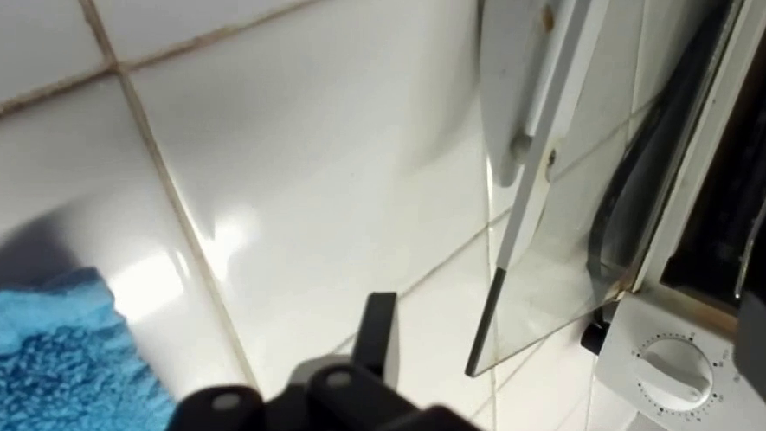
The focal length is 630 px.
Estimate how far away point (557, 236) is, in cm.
31.1
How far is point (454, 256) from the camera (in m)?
0.247
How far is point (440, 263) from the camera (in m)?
0.242
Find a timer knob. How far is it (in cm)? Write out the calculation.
Position in the image: (671, 368)
Endpoints: (646, 393), (703, 355)
Span in the image = √((703 - 646)² + (393 - 355)²) = 69 px
True span ≈ 3.8 cm
Distance = focal length · true span / span in the image = 630 · 3.8 / 69 = 34.7 cm
